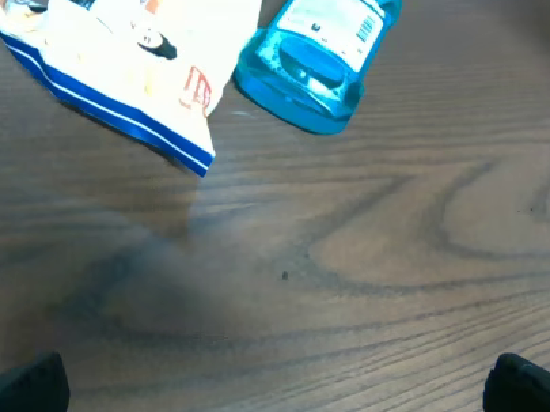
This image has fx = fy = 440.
Measured sideways from the fingers, the position of the blue mouthwash bottle at (306, 57) is 0.018 m to the right.
To line the gripper up with the snack bag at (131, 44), it should move 0.067 m to the left and 0.057 m up.
Only counting the approach direction, the snack bag is forward of the fingertip plane by 0.149 m.
In this image, the depth of the blue mouthwash bottle at (306, 57) is roughly 0.260 m.
The vertical component of the blue mouthwash bottle at (306, 57)'s offset from the gripper axis, in the wrist image, is 0.045 m up.
